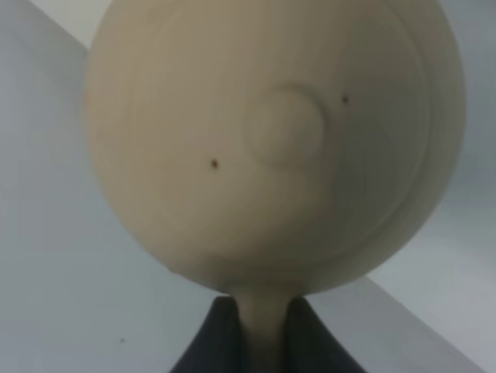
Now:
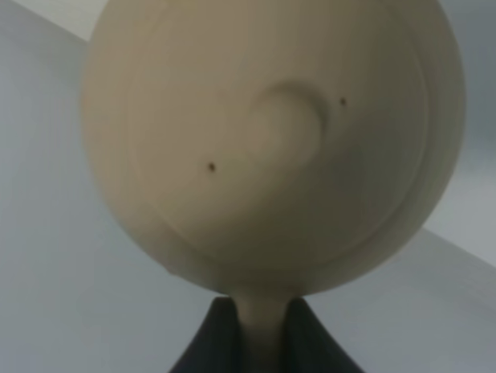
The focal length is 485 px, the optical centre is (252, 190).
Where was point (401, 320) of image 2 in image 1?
hidden
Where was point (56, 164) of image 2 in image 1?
out of view
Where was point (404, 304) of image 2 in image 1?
hidden
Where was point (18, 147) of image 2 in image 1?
out of view
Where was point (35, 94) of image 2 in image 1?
out of view
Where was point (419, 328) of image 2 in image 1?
hidden
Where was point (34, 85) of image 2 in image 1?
out of view
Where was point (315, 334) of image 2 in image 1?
on the gripper
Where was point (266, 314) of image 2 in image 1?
moved
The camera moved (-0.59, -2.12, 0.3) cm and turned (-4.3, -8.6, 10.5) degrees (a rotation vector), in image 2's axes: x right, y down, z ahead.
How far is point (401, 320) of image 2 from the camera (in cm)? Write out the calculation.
In image 1: hidden, so can't triangulate
Estimated depth ≈ 28.3 cm
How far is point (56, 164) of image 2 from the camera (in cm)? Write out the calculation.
In image 1: out of view, so can't triangulate
Estimated depth ≈ 29.7 cm
